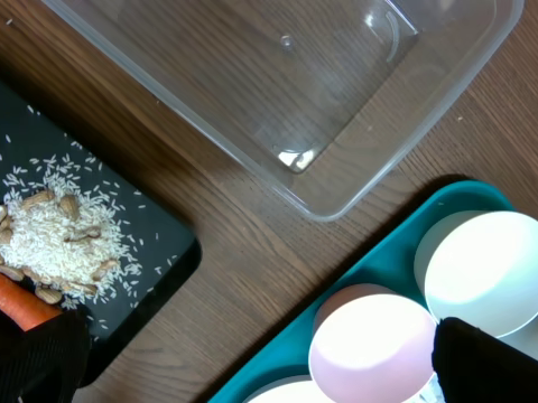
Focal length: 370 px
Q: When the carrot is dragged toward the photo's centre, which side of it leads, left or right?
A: right
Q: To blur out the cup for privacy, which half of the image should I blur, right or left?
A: right
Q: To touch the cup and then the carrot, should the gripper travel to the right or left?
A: left
